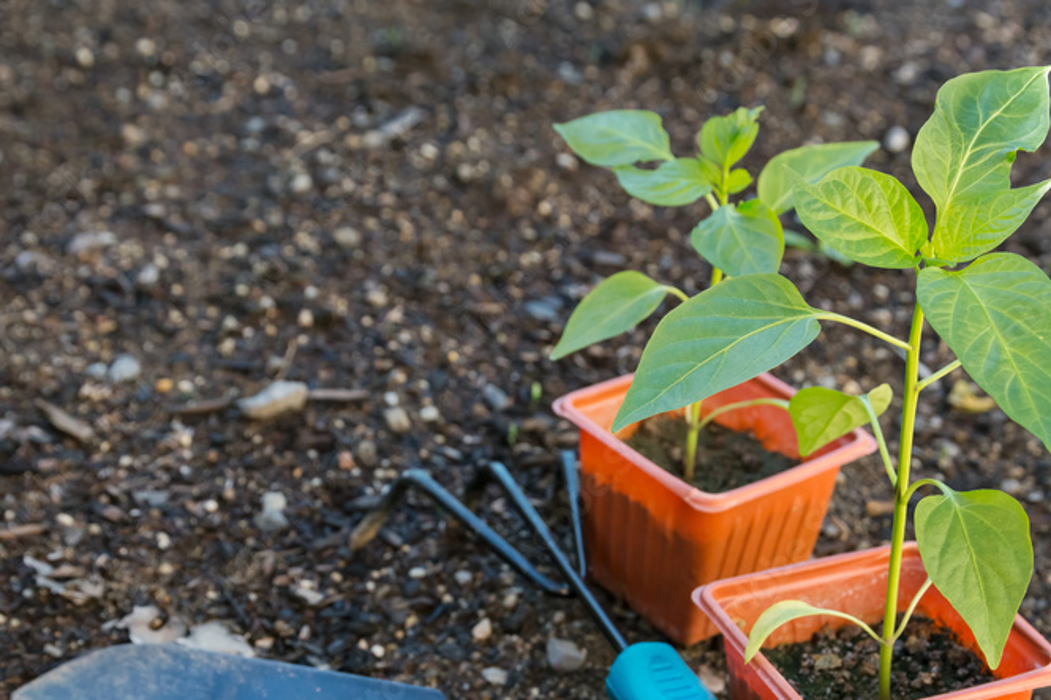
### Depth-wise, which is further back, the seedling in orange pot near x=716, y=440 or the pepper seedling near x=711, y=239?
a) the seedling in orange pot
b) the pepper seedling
a) the seedling in orange pot

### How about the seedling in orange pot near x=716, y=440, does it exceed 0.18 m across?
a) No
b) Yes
a) No

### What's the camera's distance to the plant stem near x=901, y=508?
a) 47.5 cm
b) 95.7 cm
a) 47.5 cm

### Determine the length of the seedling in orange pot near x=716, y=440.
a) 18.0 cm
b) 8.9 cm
a) 18.0 cm

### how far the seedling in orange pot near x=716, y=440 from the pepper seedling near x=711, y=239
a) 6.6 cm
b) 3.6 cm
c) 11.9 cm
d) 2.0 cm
c) 11.9 cm

